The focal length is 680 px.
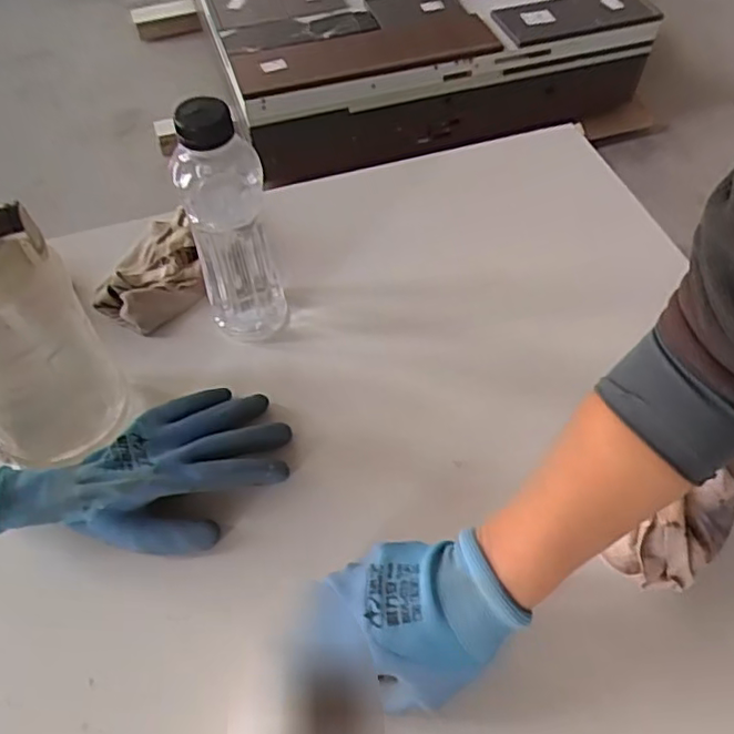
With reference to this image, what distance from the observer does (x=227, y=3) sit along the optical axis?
2130mm

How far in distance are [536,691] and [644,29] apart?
2228mm

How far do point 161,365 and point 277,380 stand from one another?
0.11 metres

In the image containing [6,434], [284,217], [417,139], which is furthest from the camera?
[417,139]

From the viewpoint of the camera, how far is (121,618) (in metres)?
0.49

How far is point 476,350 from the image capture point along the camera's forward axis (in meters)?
0.63

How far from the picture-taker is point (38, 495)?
0.49m

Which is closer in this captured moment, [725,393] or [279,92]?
[725,393]

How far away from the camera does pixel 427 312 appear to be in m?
0.66

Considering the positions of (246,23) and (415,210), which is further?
(246,23)

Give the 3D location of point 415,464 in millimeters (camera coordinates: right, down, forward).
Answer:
(40, 80, 559)

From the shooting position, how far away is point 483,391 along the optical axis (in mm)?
601

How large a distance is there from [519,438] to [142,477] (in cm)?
30.0

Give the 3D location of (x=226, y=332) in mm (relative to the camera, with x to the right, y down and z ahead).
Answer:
(-132, -33, 640)

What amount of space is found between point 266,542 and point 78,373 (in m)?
0.19

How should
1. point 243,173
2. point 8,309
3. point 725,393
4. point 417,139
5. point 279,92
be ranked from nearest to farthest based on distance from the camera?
point 725,393
point 8,309
point 243,173
point 279,92
point 417,139

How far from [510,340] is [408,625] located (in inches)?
12.54

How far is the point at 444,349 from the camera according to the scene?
0.63 meters

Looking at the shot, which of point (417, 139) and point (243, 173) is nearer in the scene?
point (243, 173)

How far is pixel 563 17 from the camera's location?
2.11m

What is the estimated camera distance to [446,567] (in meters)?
0.41

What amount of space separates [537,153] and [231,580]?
0.58m

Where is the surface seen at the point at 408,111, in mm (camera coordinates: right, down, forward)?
(121, -745, 1976)
